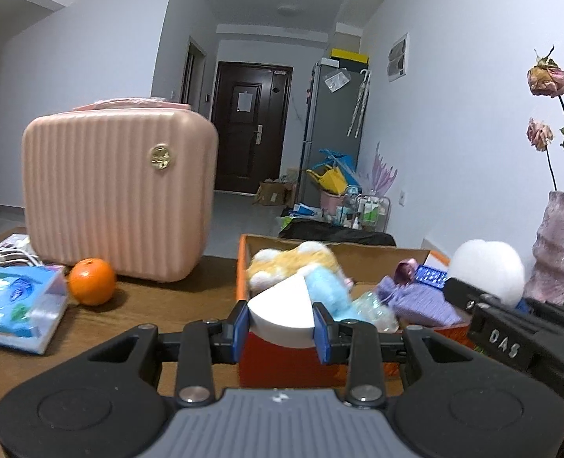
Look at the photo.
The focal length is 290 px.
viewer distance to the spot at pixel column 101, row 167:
317 mm
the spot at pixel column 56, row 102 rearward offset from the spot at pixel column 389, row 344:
1999 mm
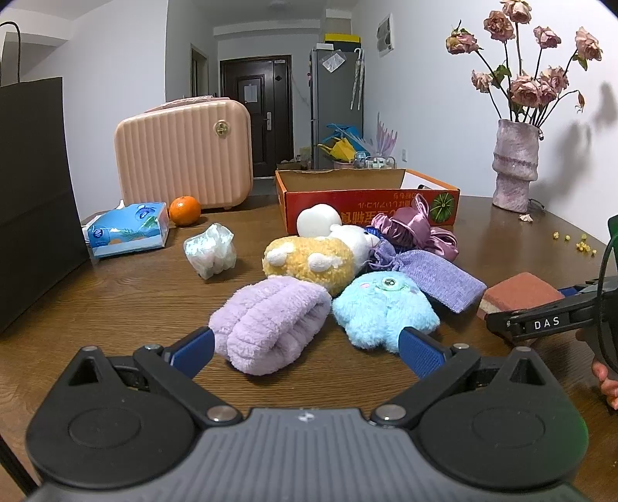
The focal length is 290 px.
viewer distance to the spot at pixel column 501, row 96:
793 mm
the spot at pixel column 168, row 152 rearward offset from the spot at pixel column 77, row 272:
157 mm
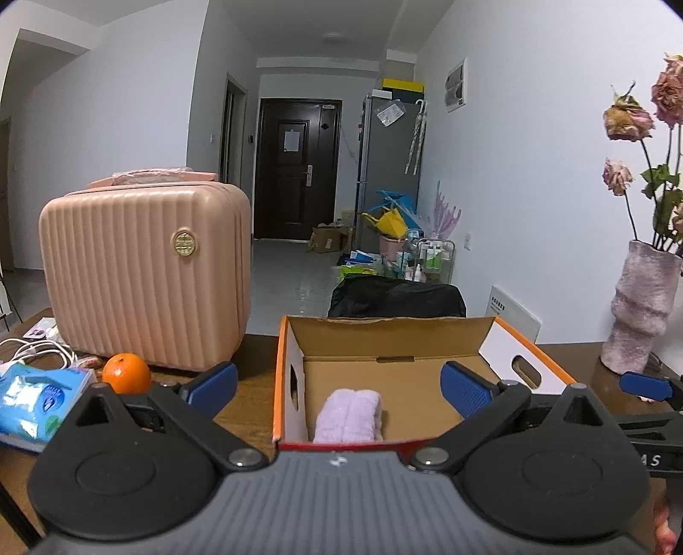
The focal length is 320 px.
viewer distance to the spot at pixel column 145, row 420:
80 mm
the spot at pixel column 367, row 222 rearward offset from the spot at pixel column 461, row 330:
2358 mm
